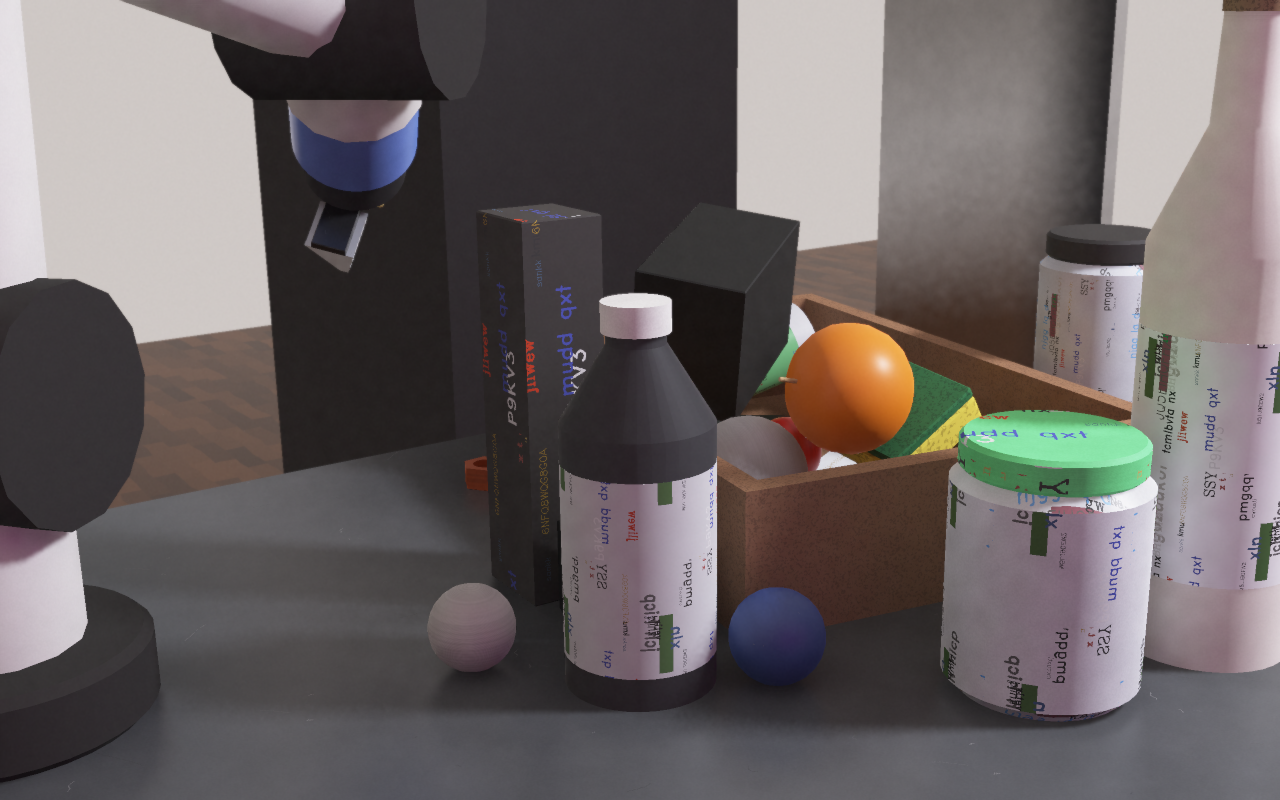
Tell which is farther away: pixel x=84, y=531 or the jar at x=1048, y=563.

pixel x=84, y=531

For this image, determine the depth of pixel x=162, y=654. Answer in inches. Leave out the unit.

26.6

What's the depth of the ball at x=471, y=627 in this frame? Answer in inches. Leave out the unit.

25.0

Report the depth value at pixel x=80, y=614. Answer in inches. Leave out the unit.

24.1

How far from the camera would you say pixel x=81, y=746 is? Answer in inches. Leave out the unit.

22.8

